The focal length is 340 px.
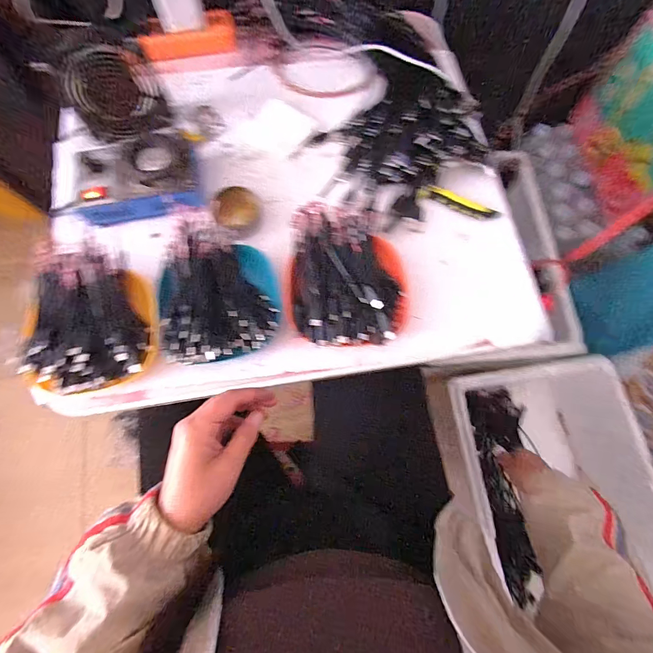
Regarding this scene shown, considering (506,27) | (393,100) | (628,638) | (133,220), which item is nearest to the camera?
(628,638)

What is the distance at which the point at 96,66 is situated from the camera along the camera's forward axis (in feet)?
1.518

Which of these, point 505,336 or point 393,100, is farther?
point 393,100

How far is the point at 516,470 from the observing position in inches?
19.78

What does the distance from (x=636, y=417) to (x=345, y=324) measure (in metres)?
0.670

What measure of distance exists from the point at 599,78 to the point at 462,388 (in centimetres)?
72.8

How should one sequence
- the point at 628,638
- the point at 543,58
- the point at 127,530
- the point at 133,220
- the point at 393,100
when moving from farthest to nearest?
1. the point at 543,58
2. the point at 393,100
3. the point at 133,220
4. the point at 628,638
5. the point at 127,530

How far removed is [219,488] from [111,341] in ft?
0.665

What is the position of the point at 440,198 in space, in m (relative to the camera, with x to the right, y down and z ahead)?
(0.150, -0.168, 0.449)

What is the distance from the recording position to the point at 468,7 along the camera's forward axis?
56.3 centimetres

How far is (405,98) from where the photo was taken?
0.476 metres

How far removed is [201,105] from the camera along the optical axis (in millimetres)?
496

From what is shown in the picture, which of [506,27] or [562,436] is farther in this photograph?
[562,436]

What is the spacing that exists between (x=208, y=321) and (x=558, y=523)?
18.06 inches

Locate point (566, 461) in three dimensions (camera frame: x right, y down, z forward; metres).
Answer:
(0.568, 0.318, 0.806)

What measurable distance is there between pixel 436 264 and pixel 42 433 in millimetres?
1622

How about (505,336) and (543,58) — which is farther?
(543,58)

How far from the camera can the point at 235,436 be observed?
1.022 ft

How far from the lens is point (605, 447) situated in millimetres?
711

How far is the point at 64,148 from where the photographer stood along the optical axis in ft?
1.553

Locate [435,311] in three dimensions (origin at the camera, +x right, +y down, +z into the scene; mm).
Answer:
(138, -18, 430)

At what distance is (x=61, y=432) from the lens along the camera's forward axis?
1.395 meters

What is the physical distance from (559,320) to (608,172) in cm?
35.4
